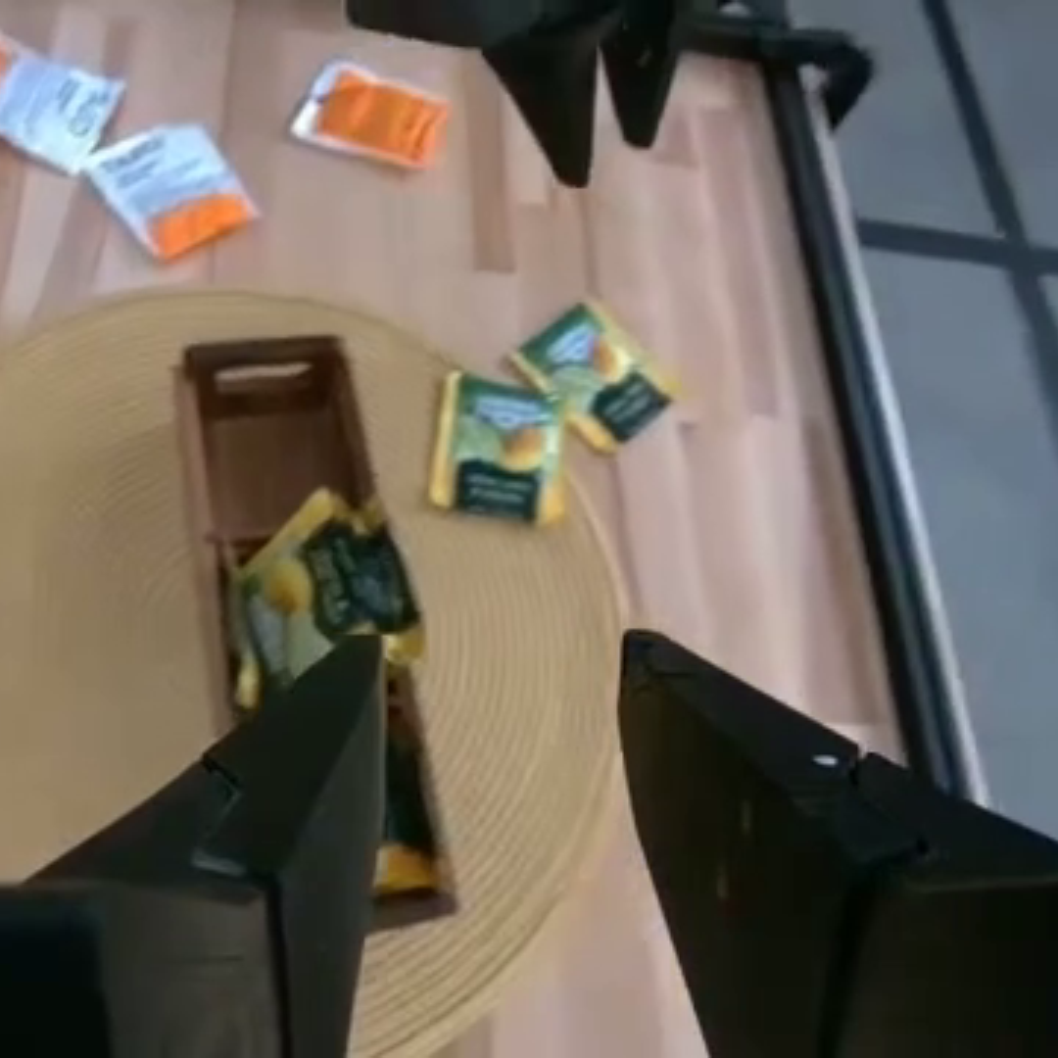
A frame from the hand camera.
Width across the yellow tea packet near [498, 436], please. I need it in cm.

6.4

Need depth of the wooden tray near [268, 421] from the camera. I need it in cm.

45.9

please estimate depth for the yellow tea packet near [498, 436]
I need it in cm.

48.5

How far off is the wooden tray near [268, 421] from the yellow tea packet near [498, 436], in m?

0.115

